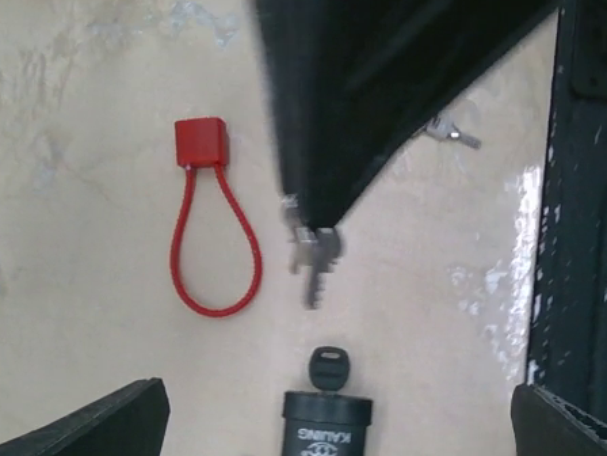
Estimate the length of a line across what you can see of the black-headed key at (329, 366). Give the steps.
True span ≈ 2.9 cm
Edge pixels: (329, 346), (329, 391)
Span in pixels = 391 - 346 = 45 px
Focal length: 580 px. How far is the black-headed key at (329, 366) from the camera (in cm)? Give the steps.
Distance = focal length · true span / span in pixels = 580 · 2.9 / 45 = 37.4 cm
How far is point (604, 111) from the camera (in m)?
0.422
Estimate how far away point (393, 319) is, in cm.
40.1
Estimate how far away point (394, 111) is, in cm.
13.3
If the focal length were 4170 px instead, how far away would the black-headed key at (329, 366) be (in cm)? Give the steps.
Distance = focal length · true span / span in pixels = 4170 · 2.9 / 45 = 268.7 cm
